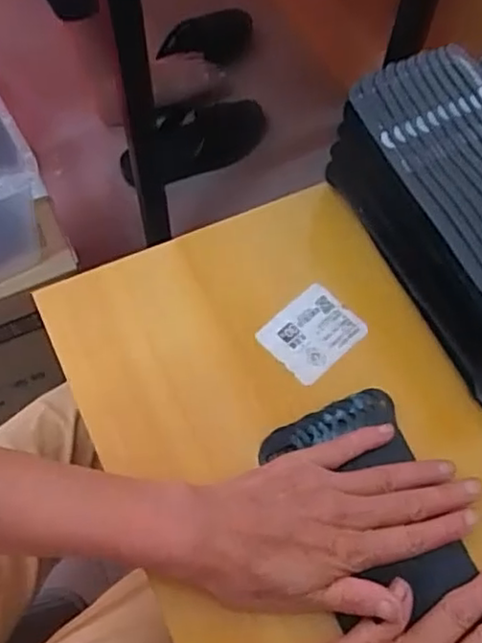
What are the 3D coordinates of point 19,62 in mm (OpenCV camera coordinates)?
(-381, -439, 1182)

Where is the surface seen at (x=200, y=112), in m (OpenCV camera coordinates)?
(-0.069, -0.351, 1.163)

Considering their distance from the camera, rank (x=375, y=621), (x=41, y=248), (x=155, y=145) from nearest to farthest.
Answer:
(x=375, y=621) < (x=41, y=248) < (x=155, y=145)

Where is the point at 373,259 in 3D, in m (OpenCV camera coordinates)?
(0.089, -0.040, 0.446)

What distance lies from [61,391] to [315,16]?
104.1 cm

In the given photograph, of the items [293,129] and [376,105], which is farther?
[293,129]

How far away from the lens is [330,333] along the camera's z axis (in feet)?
1.394

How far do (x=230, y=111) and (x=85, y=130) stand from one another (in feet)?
0.848

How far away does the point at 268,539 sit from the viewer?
0.328m

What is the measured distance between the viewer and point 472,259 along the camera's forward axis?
1.205 feet

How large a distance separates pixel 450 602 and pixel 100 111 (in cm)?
105.3

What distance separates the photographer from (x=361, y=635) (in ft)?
1.052

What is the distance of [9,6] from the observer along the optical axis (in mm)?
1238

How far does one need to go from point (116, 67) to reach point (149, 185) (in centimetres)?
19.6

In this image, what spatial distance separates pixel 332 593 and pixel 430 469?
95mm

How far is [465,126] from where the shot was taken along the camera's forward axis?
401 millimetres

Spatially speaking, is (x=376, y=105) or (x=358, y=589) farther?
(x=376, y=105)

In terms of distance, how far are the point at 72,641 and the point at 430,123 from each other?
439 mm

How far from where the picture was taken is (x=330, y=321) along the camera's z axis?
0.429 meters

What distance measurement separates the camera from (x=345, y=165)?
442 mm

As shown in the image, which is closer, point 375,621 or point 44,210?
point 375,621

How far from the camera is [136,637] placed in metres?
0.457

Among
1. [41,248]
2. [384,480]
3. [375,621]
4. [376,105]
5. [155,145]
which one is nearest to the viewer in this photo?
[375,621]
